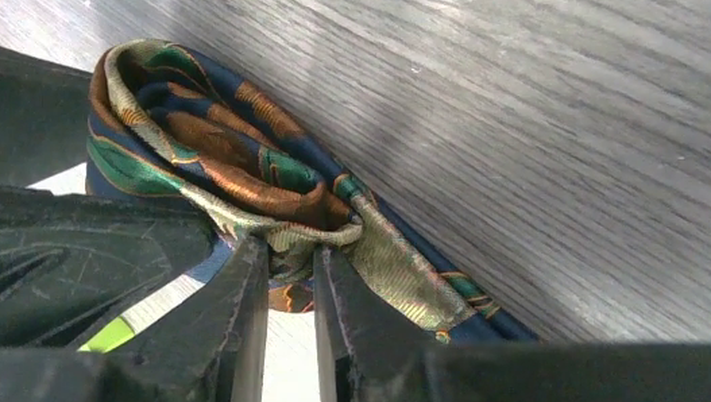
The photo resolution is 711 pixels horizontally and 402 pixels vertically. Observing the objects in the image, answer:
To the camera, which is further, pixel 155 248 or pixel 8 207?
pixel 155 248

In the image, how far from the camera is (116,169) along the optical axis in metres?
0.133

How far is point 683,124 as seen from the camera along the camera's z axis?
3.73 inches

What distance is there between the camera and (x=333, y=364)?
0.078 metres

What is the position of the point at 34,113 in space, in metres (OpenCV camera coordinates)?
(-0.098, -0.026, 0.168)

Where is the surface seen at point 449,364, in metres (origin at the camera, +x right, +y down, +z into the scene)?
(0.005, 0.010, 0.035)

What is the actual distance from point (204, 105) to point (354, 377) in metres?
0.096

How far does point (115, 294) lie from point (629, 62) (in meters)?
0.117

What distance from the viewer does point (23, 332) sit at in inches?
4.97

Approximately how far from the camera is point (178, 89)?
146 mm

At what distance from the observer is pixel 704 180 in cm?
9.7

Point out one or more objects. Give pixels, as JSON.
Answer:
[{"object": "navy tie", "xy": [209, 143]}]

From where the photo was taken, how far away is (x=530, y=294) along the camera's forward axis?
0.128 metres

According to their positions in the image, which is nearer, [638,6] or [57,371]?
[57,371]

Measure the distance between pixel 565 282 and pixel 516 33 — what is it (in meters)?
0.051

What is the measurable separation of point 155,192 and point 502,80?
80mm

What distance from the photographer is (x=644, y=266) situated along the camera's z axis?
0.109 m

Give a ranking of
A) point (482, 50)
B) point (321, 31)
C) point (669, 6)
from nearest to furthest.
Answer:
point (669, 6) → point (482, 50) → point (321, 31)
